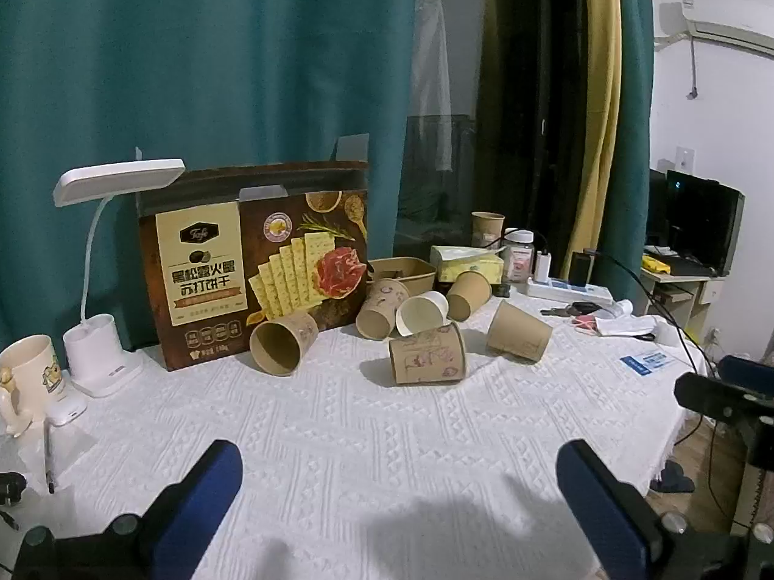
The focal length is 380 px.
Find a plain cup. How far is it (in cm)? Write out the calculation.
Position in the image: (519, 331)
Endpoints: (507, 356), (528, 314)
Apparent size = sqrt((528 - 507)**2 + (356 - 314)**2) = 47 px
Actual size ~ 6.5 cm
Depth = focal length * actual size / apparent size = 380 * 6.5 / 47 = 52.6 cm
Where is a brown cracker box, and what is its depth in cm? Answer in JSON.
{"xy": [256, 260], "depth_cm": 46.9}
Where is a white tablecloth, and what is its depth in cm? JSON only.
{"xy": [378, 467], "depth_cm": 33.6}
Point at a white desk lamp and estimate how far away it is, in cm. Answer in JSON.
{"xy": [94, 347], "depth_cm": 38.1}
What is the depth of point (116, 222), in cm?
42.5
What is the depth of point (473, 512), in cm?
29.1
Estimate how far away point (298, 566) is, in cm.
23.4
